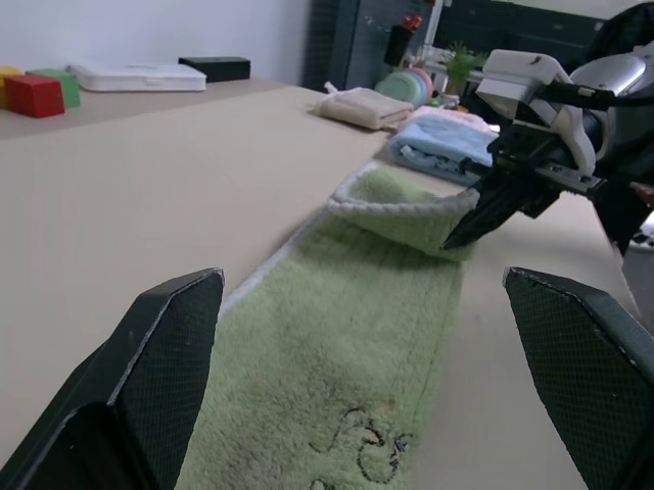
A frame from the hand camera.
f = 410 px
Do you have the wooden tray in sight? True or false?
false
